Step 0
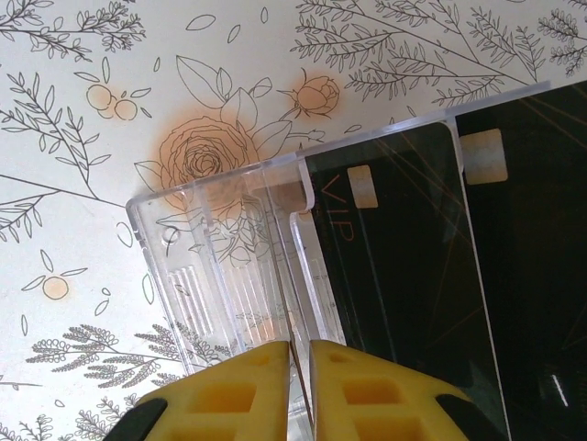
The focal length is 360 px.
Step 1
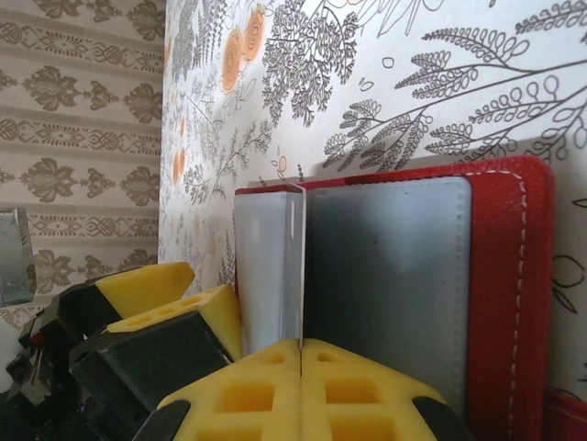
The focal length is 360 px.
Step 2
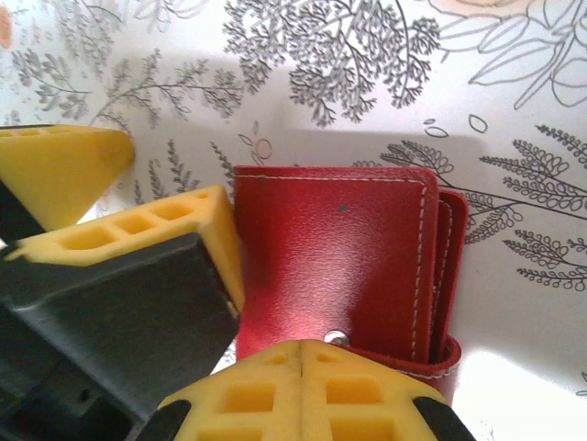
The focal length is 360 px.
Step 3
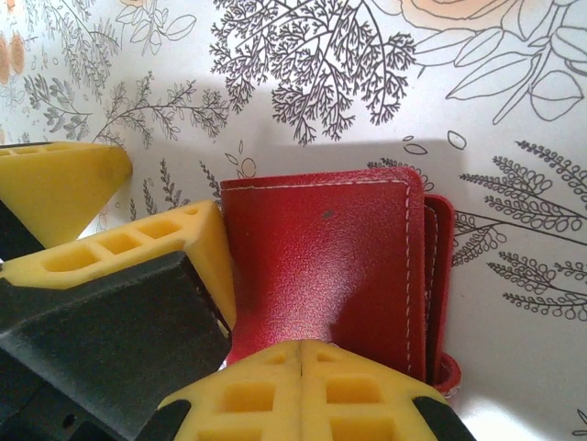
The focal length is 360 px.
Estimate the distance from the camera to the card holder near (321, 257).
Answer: ~90 millimeters
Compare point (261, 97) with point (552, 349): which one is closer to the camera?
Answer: Point (552, 349)
